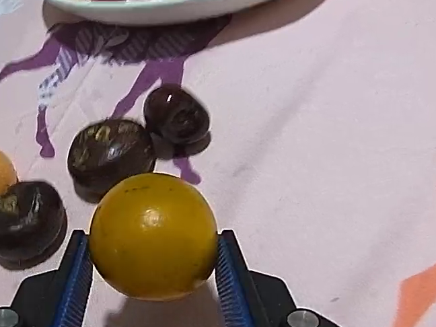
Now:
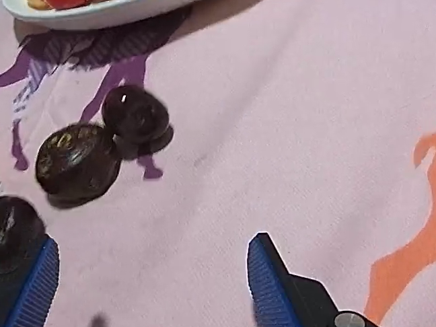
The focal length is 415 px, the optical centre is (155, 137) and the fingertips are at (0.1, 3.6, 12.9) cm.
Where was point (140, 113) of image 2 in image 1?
[184, 115]
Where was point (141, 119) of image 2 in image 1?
[184, 121]
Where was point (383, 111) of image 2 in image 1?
[414, 140]
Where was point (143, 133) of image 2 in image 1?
[182, 135]
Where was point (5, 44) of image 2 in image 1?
[32, 28]
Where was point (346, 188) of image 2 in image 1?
[378, 209]
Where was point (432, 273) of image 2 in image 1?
out of view
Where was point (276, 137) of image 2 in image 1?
[314, 154]
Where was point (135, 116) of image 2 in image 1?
[178, 117]
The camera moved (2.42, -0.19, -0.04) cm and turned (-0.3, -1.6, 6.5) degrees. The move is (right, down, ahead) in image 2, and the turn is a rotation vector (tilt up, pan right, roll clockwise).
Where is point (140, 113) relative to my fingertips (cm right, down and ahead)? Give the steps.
Same point in image 1: (184, 115)
Lens distortion: small
Corrected for the turn = (184, 115) rotated by (0.3, 1.6, -6.5) degrees = (193, 109)
Disparity in x = 193 - 140 = 53 px
Pixels from centre = 193 - 155 = 38 px
Depth = (focal length × move right - pixels from centre × move ahead) / disparity = (415 × 2.42 - 38 × (-0.04)) / 53 = (1004.3 - (-1.52)) / 53 = 1005.82 / 53 = 19.0 cm
Right of the camera = (x - centre x) × depth / focal length = (140 - 155) × 19.0 / 415 = -0.7 cm
Down from the camera = (y - centre y) × depth / focal length = (113 - 137) × 19.0 / 415 = -1.1 cm
Offset = (right, down, depth) - fingertips = (-0.7, -1.1, 19.0) - (0.1, 3.6, 12.9) = (-0.8, -4.7, 6.1) cm
Is that point where the fingertips would close? no
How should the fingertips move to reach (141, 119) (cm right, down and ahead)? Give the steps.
Same point in image 1: (184, 121)
Lens distortion: small
Corrected for the turn = (184, 121) rotated by (0.3, 1.6, -6.5) degrees = (194, 115)
Disparity in x = 194 - 141 = 53 px
Pixels from centre = 194 - 155 = 39 px
Depth = (focal length × move right - pixels from centre × move ahead) / disparity = (415 × 2.42 - 39 × (-0.04)) / 53 = (1004.3 - (-1.56)) / 53 = 1005.86 / 53 = 19.0 cm
Right of the camera = (x - centre x) × depth / focal length = (141 - 155) × 19.0 / 415 = -0.6 cm
Down from the camera = (y - centre y) × depth / focal length = (119 - 137) × 19.0 / 415 = -0.8 cm
Offset = (right, down, depth) - fingertips = (-0.6, -0.8, 19.0) - (0.1, 3.6, 12.9) = (-0.7, -4.4, 6.1) cm
Is that point where the fingertips would close? no
